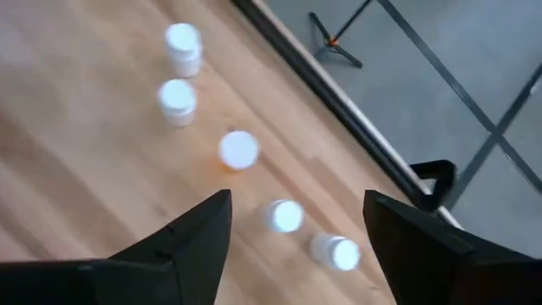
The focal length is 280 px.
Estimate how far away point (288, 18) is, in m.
1.43
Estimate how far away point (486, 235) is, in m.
1.54
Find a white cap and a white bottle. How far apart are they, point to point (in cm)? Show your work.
White cap: pixel (240, 148), depth ≈ 32.3 cm
White bottle: pixel (183, 41), depth ≈ 32.2 cm
Offset in the image plane ≈ 14.3 cm
Depth offset = 32.3 - 32.2 = 0.1 cm
Straight-line distance = √(offset in the image plane² + depth offset²) = √(14.3² + 0.1²) = 14.3 cm
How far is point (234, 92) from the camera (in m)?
0.40
